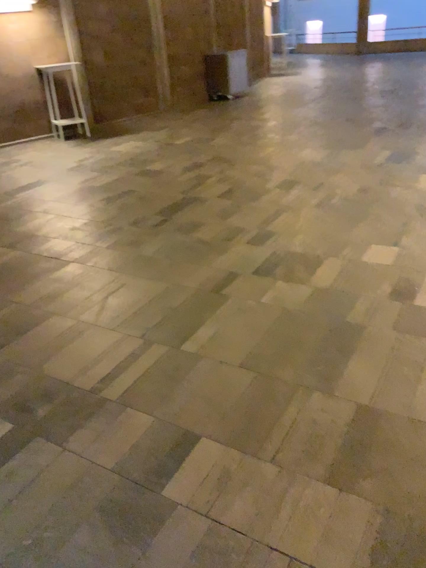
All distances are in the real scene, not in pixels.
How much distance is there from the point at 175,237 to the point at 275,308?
1343mm

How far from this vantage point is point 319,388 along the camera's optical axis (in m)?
2.13

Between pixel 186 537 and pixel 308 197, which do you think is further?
pixel 308 197

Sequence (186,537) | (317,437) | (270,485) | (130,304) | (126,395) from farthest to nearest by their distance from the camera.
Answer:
(130,304) > (126,395) > (317,437) > (270,485) > (186,537)

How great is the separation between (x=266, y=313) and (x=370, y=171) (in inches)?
106

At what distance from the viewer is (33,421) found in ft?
6.84

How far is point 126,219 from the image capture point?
169 inches

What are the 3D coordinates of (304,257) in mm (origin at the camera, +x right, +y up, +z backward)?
(647, 144, -3330)

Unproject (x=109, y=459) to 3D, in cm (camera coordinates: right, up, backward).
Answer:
(-40, -71, -185)

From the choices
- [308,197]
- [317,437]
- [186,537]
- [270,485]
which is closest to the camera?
[186,537]

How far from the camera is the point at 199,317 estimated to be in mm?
2730

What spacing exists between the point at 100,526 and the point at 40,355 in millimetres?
1159

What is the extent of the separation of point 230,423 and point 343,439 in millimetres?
456

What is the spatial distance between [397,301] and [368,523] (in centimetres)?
149

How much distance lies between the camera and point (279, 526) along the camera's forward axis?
1.54 m

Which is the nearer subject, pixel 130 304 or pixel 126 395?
pixel 126 395

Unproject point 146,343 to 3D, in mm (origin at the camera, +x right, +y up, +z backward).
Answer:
(-352, -355, -2541)

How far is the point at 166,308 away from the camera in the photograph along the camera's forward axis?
2.86m

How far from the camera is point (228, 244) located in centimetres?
364

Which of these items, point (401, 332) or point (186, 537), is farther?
point (401, 332)

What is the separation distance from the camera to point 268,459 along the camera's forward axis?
1.79 meters

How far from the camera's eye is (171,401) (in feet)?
6.96

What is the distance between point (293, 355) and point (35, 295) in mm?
1781
